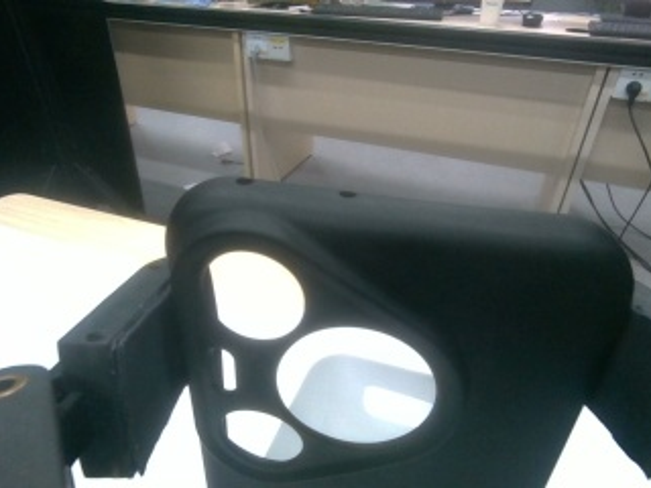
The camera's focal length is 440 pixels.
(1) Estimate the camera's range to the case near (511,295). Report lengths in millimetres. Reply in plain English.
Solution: The distance between the lens and the case near (511,295) is 74 mm.
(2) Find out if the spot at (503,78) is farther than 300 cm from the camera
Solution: no
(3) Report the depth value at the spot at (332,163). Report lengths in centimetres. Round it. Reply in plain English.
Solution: Seen from the camera, the spot at (332,163) lies at a depth of 228 cm.
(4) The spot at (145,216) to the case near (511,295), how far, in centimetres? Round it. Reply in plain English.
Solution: The Euclidean distance from the spot at (145,216) to the case near (511,295) measures 169 cm.
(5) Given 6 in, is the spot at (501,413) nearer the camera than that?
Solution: yes
